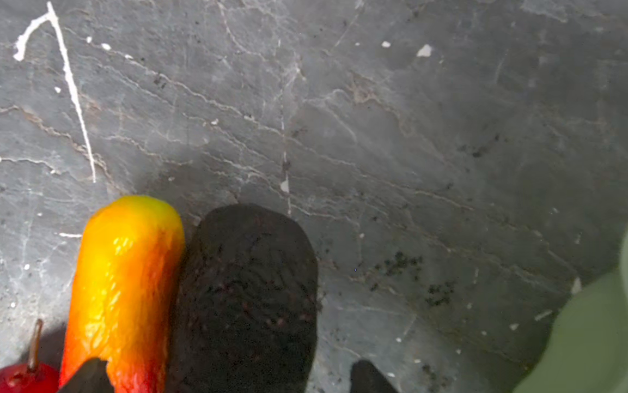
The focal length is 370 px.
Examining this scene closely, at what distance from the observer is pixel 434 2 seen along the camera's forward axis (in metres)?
0.16

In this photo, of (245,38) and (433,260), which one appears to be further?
(433,260)

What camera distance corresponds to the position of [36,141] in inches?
4.85

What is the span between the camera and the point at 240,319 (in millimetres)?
103

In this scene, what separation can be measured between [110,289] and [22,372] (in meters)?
0.05

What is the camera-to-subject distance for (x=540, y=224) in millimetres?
173

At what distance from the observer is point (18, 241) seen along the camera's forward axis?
0.406ft

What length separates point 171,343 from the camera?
10.9 centimetres

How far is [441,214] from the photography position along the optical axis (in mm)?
163

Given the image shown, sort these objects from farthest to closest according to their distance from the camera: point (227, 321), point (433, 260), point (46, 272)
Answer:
point (433, 260)
point (46, 272)
point (227, 321)

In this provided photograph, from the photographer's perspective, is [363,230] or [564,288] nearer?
[363,230]

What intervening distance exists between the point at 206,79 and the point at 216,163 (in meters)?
0.03

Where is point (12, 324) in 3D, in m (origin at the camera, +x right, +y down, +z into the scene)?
(-0.116, 0.047, 0.125)

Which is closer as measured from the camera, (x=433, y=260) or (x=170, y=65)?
(x=170, y=65)

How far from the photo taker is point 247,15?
5.52 inches

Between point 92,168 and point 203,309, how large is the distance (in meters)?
0.07

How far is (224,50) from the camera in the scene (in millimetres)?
139

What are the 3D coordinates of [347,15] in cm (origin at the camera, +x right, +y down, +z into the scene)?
(1.2, -6.9, 15.0)

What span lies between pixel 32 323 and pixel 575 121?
0.23 meters

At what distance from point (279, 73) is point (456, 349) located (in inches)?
4.95

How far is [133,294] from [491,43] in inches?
6.45

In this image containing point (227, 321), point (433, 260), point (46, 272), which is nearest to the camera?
point (227, 321)

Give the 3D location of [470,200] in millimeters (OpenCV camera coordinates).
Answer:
(61, 1, 166)
